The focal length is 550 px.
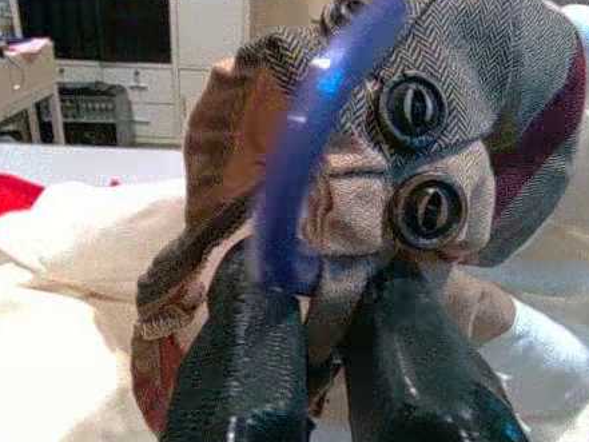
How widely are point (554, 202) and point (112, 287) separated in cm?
17.5

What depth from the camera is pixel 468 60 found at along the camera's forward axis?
0.09 metres

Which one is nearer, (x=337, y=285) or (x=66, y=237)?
(x=337, y=285)

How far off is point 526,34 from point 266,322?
68mm

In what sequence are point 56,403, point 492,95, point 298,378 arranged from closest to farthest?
1. point 298,378
2. point 492,95
3. point 56,403

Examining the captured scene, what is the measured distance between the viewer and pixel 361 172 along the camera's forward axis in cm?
7.6

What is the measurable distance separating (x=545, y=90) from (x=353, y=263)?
0.06 meters

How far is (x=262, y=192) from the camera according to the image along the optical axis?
0.234 ft

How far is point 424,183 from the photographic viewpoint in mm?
80

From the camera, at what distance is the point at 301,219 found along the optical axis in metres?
0.07

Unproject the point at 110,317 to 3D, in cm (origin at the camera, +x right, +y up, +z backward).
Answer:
(-7.8, -4.1, -22.7)

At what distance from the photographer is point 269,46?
0.08 meters

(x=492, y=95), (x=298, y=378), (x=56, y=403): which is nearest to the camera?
(x=298, y=378)

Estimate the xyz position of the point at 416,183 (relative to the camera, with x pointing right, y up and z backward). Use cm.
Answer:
(1.8, 0.5, -8.0)

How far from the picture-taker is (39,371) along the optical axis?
204mm

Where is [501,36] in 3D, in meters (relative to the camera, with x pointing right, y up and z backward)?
(0.034, 0.031, -0.091)

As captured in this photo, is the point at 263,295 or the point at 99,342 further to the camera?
the point at 99,342

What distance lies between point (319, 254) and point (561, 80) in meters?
0.06

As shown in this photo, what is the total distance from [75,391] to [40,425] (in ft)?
0.05

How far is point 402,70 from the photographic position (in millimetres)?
79

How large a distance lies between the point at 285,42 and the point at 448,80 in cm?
2.5

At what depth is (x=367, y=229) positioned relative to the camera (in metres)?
0.08
